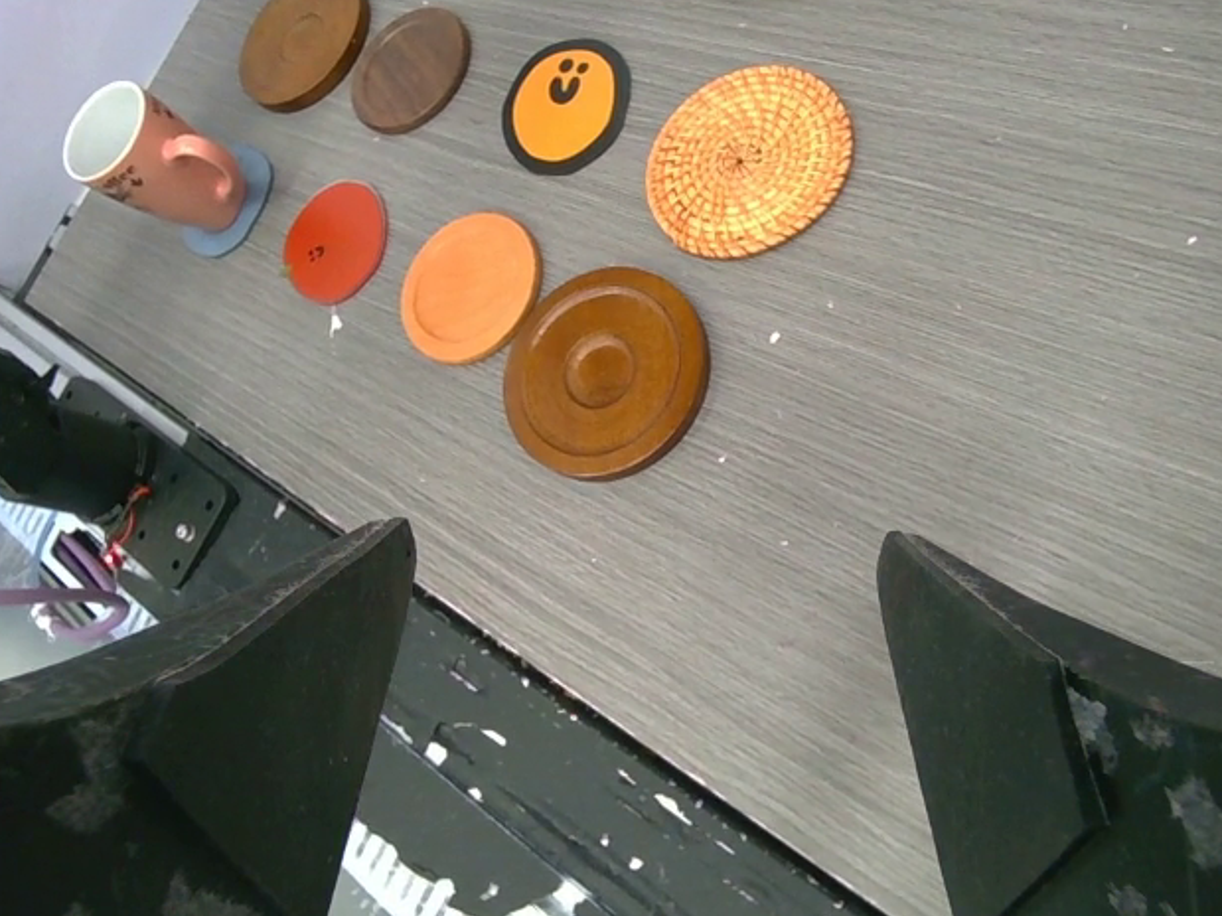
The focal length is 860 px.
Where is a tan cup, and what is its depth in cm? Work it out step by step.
Location: (135, 152)
Edge pixels: (136, 207), (178, 118)
Span in pixels = √((178 − 136)² + (207 − 118)²) = 98 px
True span ≈ 6.1 cm
Depth = focal length × true span ÷ span in pixels = 860 × 6.1 ÷ 98 = 53.5 cm
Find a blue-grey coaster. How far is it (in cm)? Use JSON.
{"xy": [210, 241], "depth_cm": 58.1}
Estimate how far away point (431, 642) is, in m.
0.431
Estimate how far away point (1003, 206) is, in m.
0.372
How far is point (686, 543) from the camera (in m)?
0.390
